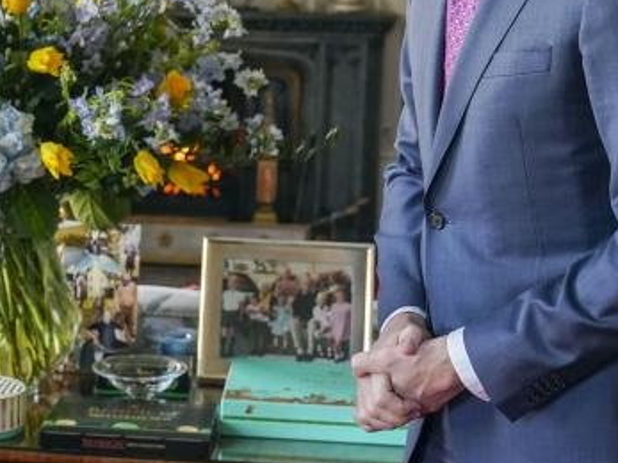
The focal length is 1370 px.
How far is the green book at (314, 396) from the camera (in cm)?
231.6
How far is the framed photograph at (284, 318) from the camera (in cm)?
254.7
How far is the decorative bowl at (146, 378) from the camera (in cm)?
245.1
